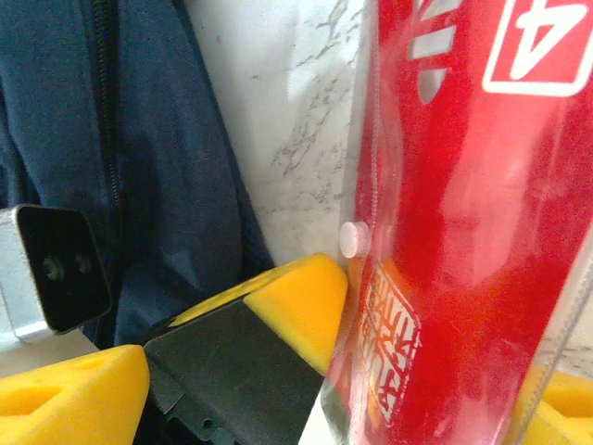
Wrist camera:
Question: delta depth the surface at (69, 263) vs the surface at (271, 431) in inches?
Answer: 0.9

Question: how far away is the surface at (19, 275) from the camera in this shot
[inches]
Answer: 4.3

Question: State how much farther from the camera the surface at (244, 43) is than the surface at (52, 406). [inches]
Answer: 3.6

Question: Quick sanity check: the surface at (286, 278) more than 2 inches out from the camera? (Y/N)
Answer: Y

